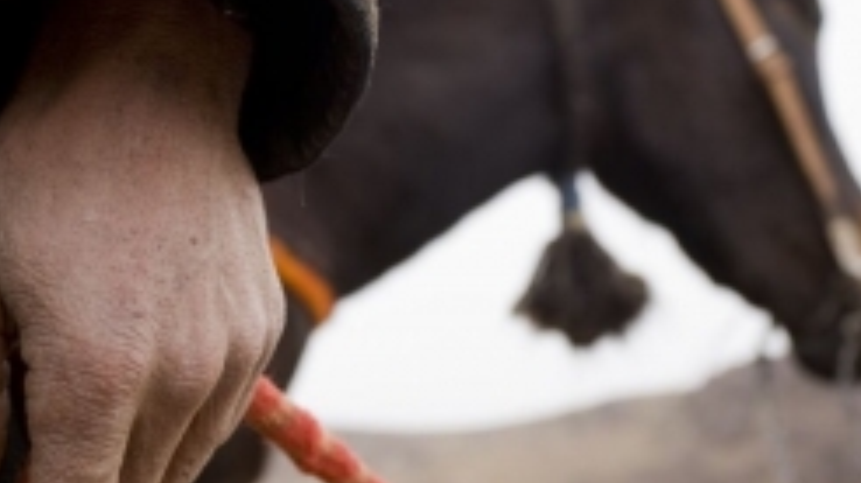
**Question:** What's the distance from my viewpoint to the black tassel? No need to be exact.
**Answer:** About 1.7 metres.

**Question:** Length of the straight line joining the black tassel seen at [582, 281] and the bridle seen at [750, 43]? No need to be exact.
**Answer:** About 0.3 metres.

